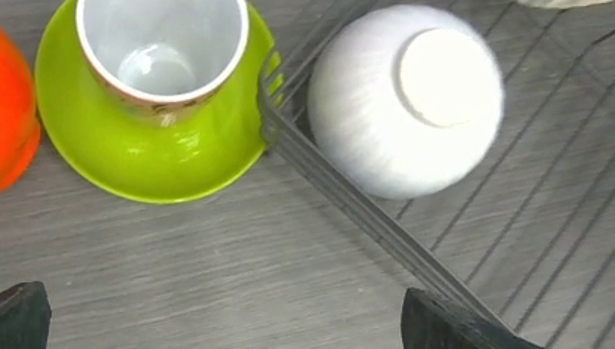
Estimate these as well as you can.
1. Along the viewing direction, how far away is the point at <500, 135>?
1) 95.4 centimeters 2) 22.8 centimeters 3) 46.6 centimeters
3) 46.6 centimeters
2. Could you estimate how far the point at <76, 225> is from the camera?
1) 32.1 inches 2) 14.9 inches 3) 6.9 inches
2) 14.9 inches
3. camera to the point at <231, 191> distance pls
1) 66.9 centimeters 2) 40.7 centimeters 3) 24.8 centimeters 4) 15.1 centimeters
2) 40.7 centimeters
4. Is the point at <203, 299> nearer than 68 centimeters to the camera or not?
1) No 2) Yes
2) Yes
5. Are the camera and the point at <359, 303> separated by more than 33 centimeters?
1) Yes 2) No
1) Yes
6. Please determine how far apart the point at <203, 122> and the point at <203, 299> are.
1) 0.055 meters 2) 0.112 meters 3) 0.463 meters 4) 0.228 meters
2) 0.112 meters
